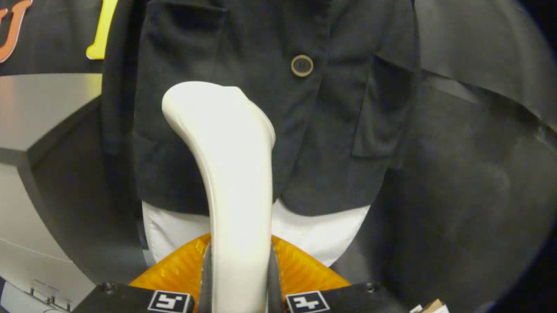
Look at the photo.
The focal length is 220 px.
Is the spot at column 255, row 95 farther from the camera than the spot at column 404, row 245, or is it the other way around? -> The spot at column 404, row 245
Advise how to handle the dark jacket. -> Grip the fabric gently, avoiding the button.
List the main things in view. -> Dark jacket, white garment beneath it, smooth white handle-like object, orange gripper fingers with black-and-white markers
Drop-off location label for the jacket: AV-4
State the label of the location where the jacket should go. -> AV-4
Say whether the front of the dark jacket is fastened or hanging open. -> The dark jacket's front is fastened at its button.
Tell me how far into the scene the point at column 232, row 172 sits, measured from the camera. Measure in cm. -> About 11.8cm
